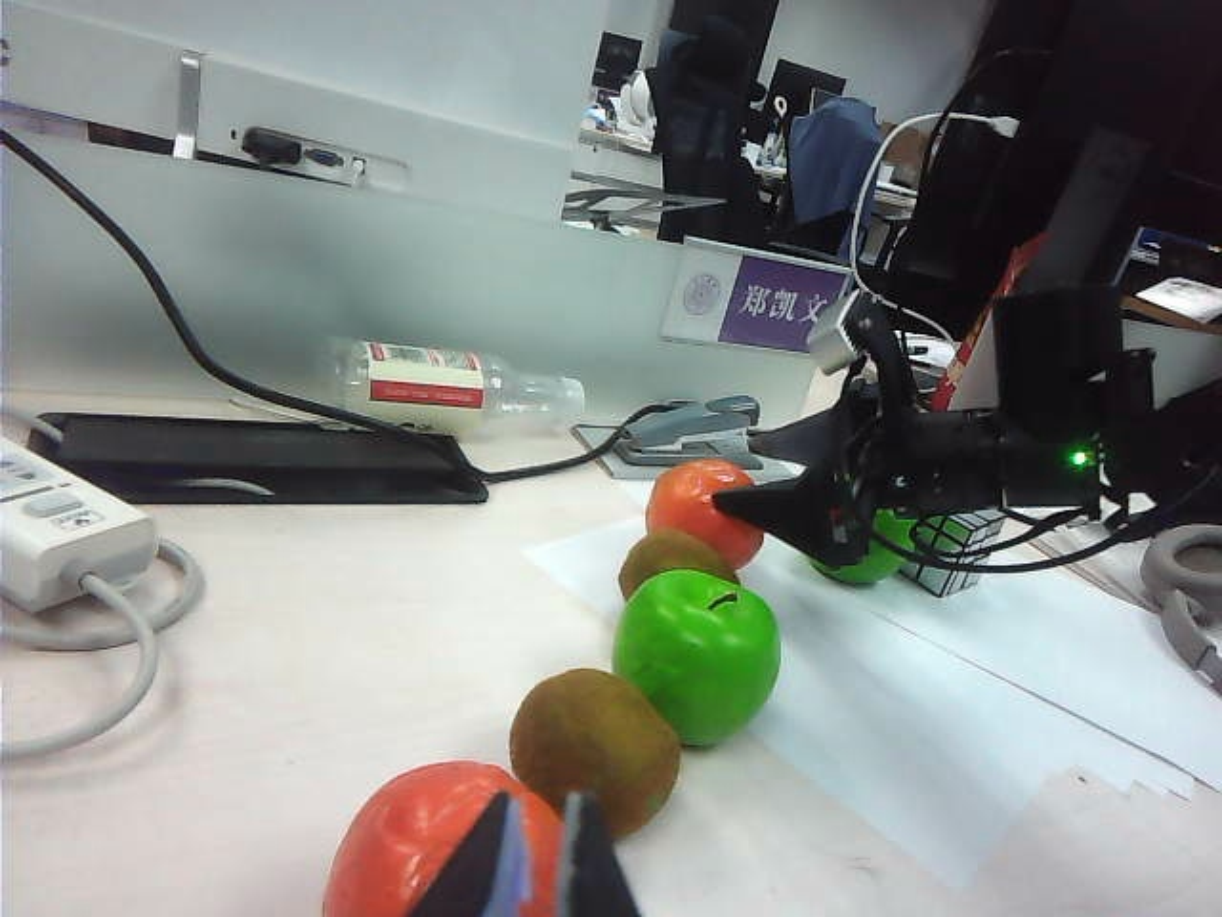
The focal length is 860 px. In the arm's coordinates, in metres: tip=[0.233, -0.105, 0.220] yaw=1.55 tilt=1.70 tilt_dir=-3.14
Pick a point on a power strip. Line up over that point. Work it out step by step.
Power strip: at (58, 522)
Where the gripper would land: below the picture
Gap right in the picture ≈ -0.223 m
Gap up in the picture ≈ 0.271 m
Picture right, in the arm's axes = (cos(yaw), sin(yaw)) = (cos(1.55), sin(1.55)) = (0.021, 1.000)
Picture up, in the arm's axes = (-sin(yaw), cos(yaw)) = (-1.000, 0.021)
Move = gap right · picture right + gap up · picture up = -0.223 · (0.021, 1.000) + 0.271 · (-1.000, 0.021) = (-0.276, -0.217) m
Goal = tip + move = (0.233, -0.105) + (-0.276, -0.217) = (-0.043, -0.322) m
Length of the move = √((-0.276)² + (-0.217)²) = 0.351 m
Lined up before the move (within 0.02 m)? 0.351 ≥ 0.02, so no
